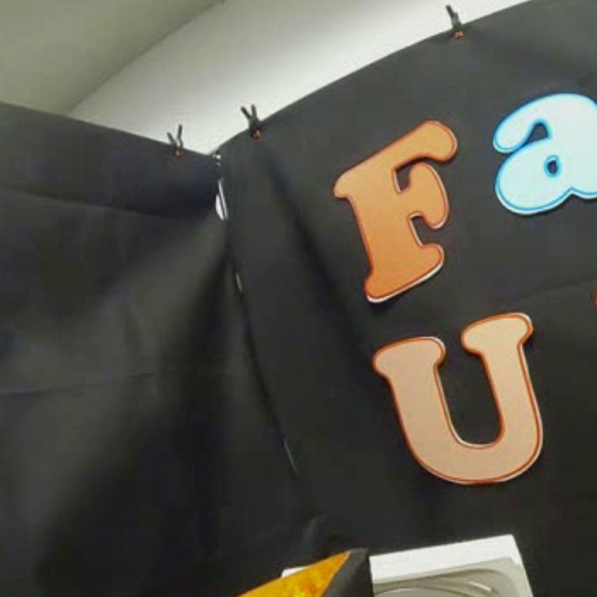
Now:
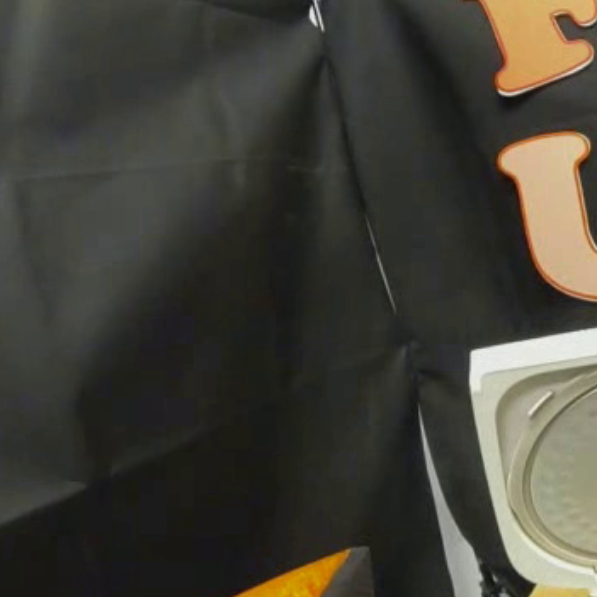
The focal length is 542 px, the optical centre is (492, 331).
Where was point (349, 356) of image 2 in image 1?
[263, 528]
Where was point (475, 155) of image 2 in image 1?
[356, 352]
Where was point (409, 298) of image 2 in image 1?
[313, 478]
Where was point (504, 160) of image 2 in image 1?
[377, 362]
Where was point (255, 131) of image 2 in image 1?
[167, 337]
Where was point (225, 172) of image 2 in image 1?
[141, 380]
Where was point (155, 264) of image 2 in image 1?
[90, 465]
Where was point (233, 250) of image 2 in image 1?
[153, 448]
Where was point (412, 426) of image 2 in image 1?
hidden
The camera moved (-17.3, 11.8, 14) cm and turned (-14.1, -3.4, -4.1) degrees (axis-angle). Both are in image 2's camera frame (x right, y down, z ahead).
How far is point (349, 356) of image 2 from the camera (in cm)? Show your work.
In image 1: (263, 528)
Lens distortion: too large to triangulate
Depth by eye ≈ 92.3 cm
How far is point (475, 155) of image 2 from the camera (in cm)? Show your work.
In image 1: (356, 352)
Lens distortion: too large to triangulate
Depth by eye ≈ 89.9 cm
